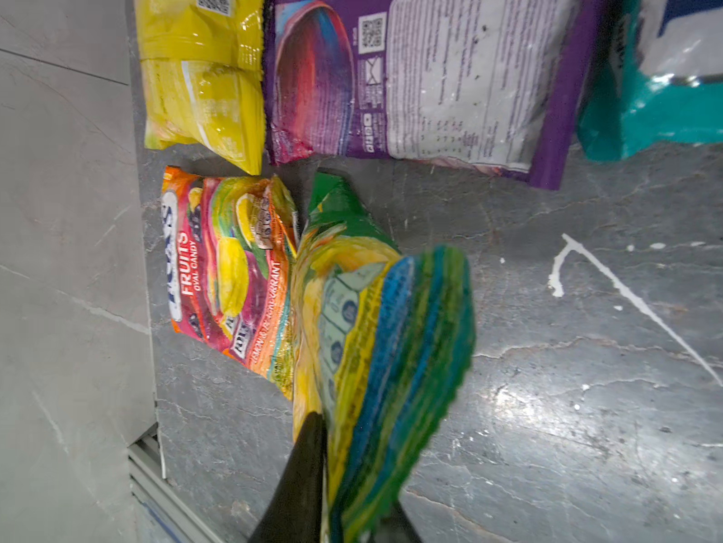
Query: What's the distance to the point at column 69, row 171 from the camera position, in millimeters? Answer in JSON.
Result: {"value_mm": 289}
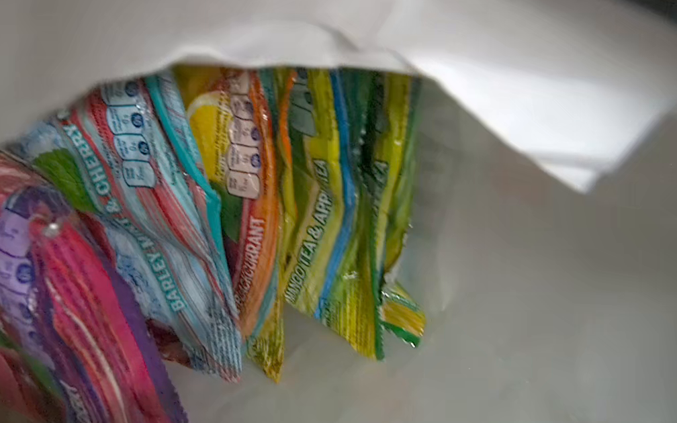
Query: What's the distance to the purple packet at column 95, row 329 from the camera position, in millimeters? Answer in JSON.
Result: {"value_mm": 131}
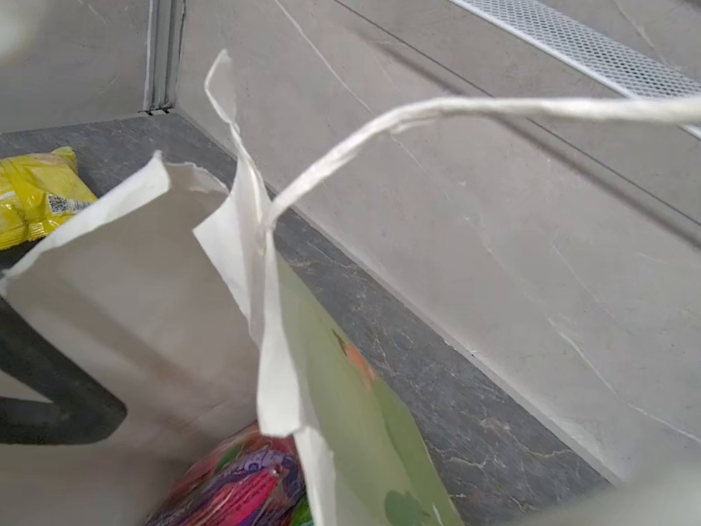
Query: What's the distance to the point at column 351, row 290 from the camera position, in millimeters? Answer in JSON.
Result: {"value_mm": 554}
